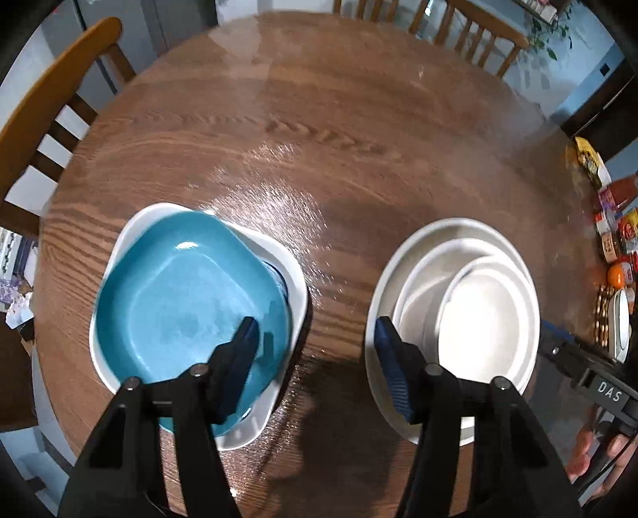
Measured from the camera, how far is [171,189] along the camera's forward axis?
0.17 metres

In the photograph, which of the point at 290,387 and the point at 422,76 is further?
the point at 422,76

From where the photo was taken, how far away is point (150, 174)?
0.17 meters

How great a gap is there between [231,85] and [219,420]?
30.4 cm

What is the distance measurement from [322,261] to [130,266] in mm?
136

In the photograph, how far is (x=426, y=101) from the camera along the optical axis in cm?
23.9

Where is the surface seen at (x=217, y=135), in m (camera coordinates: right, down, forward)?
(-0.096, -0.117, 0.192)

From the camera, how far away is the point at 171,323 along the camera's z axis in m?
0.13

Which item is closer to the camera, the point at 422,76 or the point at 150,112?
the point at 150,112

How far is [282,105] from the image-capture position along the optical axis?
0.685 feet

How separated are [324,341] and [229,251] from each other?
8.4 centimetres

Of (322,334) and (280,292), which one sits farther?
(322,334)

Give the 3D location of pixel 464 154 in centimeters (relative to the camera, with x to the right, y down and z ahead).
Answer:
(16.1, -11.9, 22.0)

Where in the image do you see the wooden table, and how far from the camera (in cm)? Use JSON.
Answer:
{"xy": [319, 120], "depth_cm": 20.7}

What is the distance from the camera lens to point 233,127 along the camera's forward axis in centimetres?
19.6

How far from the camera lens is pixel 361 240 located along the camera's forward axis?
0.585 ft

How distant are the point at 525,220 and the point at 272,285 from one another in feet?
0.94

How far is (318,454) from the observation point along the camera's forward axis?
0.438 ft
